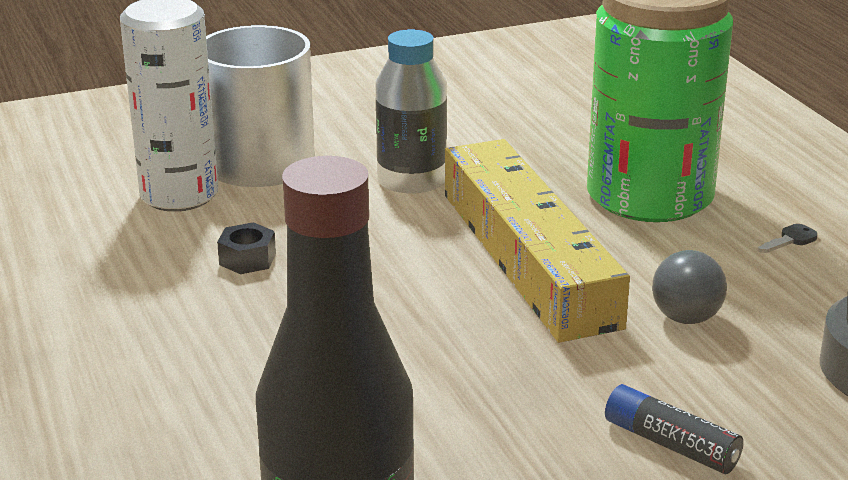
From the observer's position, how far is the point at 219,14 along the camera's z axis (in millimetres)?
3595

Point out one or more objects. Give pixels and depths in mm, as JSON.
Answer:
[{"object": "battery", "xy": [674, 428], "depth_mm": 737}]

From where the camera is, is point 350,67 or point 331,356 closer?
point 331,356

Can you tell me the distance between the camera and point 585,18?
4.223 feet

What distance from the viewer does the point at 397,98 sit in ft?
3.170

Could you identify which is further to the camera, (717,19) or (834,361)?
(717,19)

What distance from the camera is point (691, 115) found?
921mm

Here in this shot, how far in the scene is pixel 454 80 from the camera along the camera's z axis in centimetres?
116.8

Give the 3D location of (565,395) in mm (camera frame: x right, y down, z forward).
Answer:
(76, 84, 792)

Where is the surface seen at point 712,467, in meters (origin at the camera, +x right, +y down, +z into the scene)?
(0.144, 0.113, 0.729)

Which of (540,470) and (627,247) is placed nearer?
(540,470)

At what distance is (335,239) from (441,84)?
47.9 centimetres

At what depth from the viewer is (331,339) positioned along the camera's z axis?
525mm

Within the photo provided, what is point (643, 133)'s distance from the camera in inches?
36.47

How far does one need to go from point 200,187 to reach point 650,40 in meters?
0.309

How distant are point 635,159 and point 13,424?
416mm

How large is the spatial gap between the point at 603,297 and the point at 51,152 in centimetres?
44.4

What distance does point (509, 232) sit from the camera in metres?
0.883
